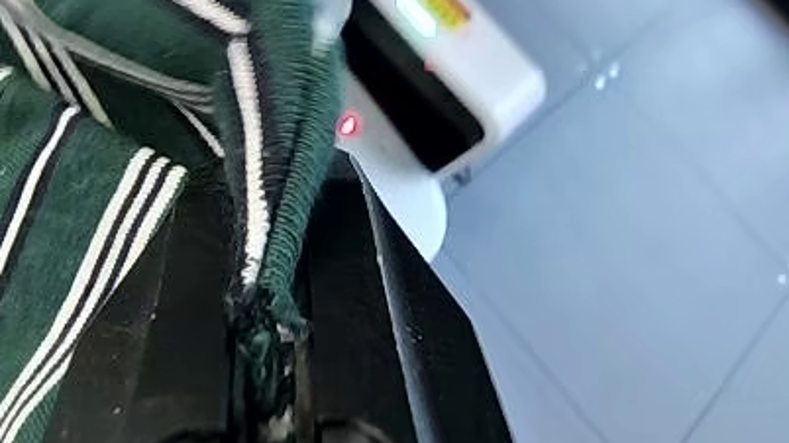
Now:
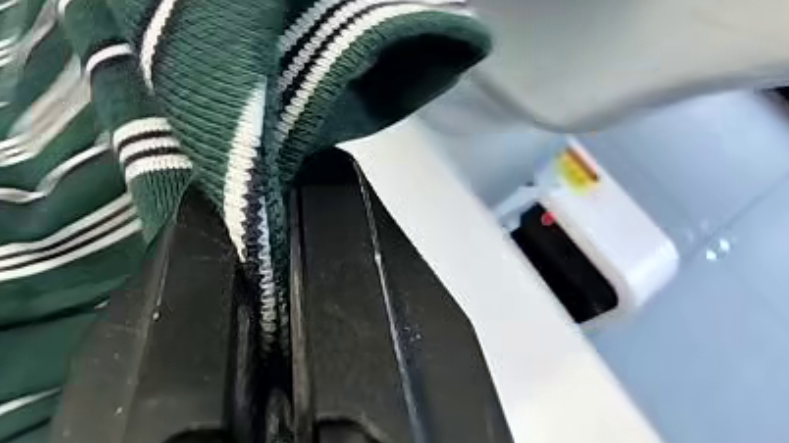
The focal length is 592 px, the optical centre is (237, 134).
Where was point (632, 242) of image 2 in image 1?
[503, 73]
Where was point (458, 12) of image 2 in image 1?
moved
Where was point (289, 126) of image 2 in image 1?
moved
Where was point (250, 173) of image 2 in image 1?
moved
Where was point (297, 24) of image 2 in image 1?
moved
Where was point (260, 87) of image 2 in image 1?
moved
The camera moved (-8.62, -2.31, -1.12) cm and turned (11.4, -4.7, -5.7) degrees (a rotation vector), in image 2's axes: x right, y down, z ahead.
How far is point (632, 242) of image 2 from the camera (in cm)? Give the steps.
Same point in image 1: (503, 73)
Lens distortion: small
With the camera's turn undone = (503, 73) rotated by (-11.4, 4.7, 5.7) degrees = (564, 222)
Parallax in x = 564 - 632 = -68 px
Pixels from centre = 564 - 237 = 327 px
Depth = (focal length * move right - pixels from centre * move ahead) / parallax = (592 * (-8.62) - 327 * (-1.12)) / (-68) = (-5103.04 - (-366.24)) / (-68) = -4736.8 / (-68) = 69.7 cm
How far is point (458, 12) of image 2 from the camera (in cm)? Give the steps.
Same point in image 1: it moved, so can't triangulate
Estimated depth ≈ 7.7 cm
